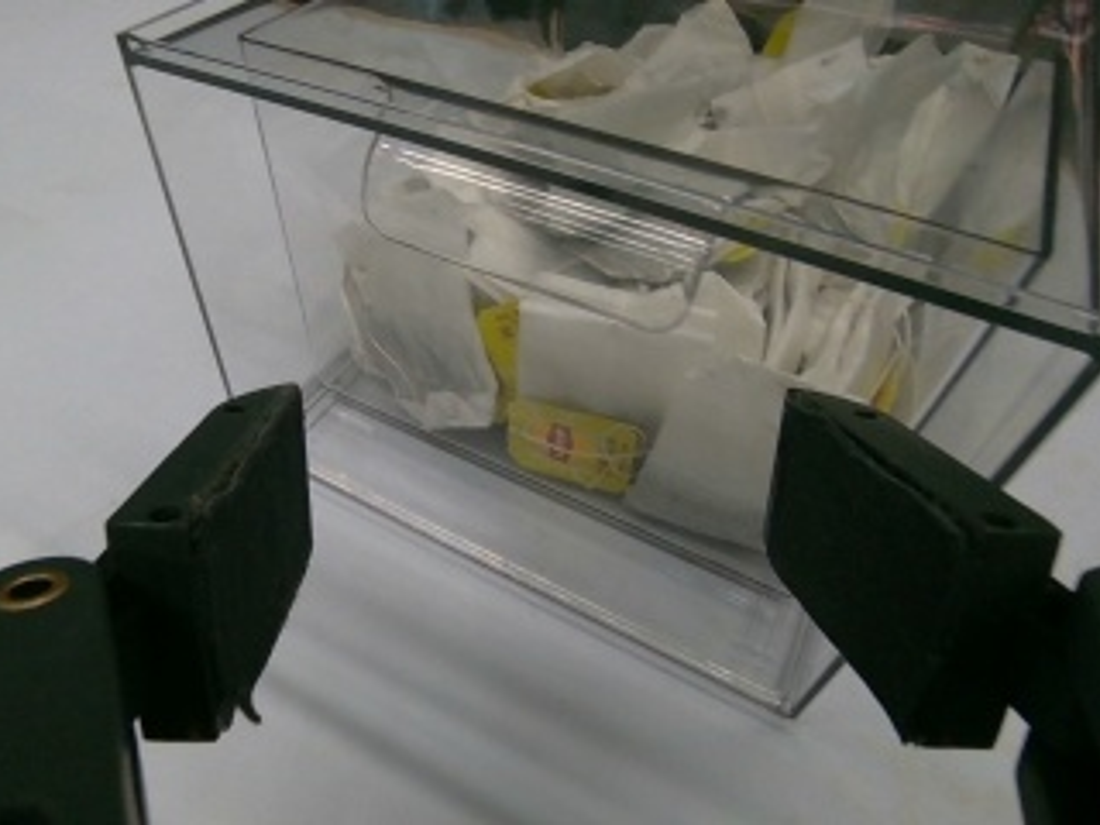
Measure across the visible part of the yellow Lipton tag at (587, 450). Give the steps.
Physical span ≈ 3.2 cm
Edge pixels: (511, 431), (634, 462)
Span in pixels = √((634 - 511)² + (462 - 431)²) = 127 px
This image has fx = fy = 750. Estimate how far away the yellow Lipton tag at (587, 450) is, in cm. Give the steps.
Depth = focal length × physical span / span in pixels = 750 × 3.2 / 127 = 18.9 cm
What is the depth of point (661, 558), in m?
0.190
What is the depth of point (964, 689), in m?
0.071
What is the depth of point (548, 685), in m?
0.168
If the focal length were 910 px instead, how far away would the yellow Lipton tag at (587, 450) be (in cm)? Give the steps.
Depth = focal length × physical span / span in pixels = 910 × 3.2 / 127 = 22.9 cm
